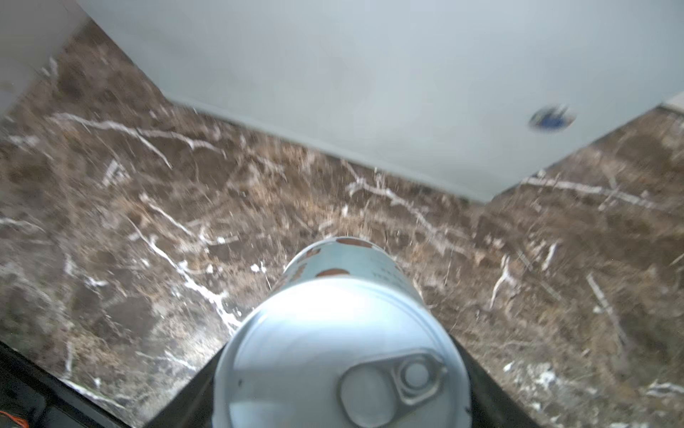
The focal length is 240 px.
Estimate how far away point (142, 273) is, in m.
0.333
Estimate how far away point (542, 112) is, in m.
0.190
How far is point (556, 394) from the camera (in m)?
0.296
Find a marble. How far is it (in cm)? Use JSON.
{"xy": [150, 198], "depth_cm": 36.0}
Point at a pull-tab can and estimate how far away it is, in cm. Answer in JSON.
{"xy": [340, 354], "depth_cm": 6.7}
